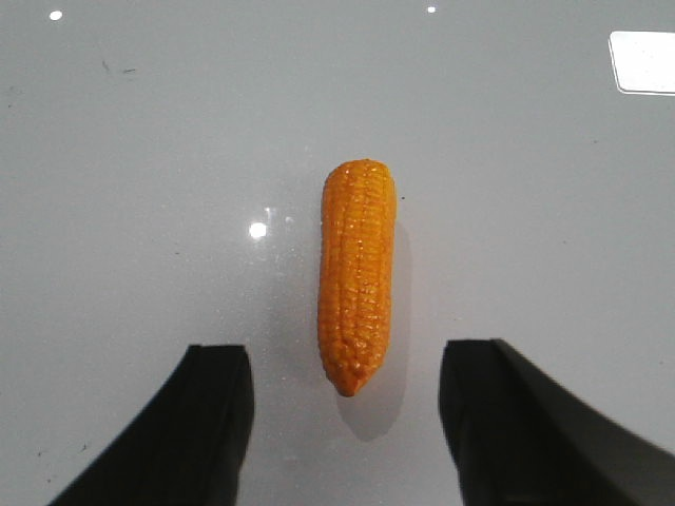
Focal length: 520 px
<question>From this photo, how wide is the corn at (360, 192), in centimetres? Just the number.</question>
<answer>3.8</answer>
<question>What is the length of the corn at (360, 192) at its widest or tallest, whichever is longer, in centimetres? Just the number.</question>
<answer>13.1</answer>
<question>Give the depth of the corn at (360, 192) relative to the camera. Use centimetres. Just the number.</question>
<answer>29.1</answer>
